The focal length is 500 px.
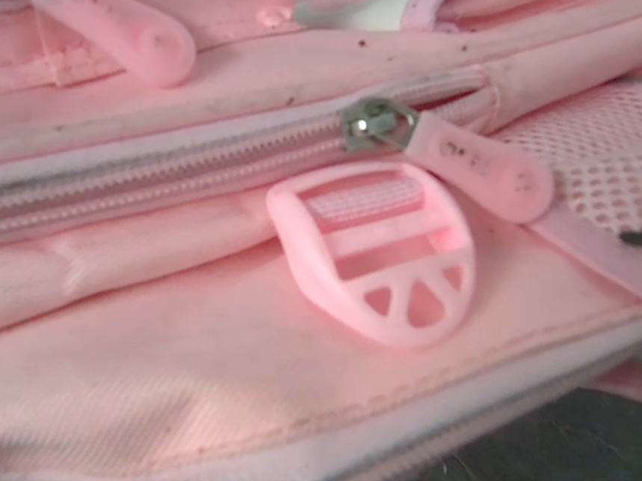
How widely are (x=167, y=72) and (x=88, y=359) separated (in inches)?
2.10

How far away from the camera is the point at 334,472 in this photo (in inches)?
2.67

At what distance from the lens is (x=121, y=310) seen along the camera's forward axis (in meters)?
0.09

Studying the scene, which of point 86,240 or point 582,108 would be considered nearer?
point 86,240

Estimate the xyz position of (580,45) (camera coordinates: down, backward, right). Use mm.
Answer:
(-47, -130, 66)

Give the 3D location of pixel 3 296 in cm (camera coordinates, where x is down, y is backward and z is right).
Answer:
(0.9, -8.2, -5.3)

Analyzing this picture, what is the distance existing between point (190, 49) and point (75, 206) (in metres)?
0.04

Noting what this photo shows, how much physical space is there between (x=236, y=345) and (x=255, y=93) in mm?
48

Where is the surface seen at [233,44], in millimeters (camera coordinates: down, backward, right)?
(-45, -122, -22)

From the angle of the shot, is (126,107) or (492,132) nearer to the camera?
(126,107)

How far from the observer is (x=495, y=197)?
0.304 feet

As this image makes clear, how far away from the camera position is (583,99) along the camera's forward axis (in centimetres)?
13.3

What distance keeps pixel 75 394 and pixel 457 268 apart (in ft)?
0.21

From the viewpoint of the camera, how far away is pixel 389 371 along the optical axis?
3.00 inches

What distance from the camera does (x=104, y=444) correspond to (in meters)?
0.07

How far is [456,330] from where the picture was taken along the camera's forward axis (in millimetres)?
80

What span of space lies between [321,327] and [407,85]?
5.3 centimetres

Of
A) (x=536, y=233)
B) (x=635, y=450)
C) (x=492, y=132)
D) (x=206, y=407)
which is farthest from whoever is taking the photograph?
(x=635, y=450)

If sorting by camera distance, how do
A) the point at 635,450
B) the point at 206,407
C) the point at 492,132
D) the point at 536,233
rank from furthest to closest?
1. the point at 635,450
2. the point at 492,132
3. the point at 536,233
4. the point at 206,407

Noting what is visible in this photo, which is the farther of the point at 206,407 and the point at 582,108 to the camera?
the point at 582,108

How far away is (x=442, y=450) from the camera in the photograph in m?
0.07

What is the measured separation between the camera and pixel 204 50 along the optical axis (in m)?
0.12
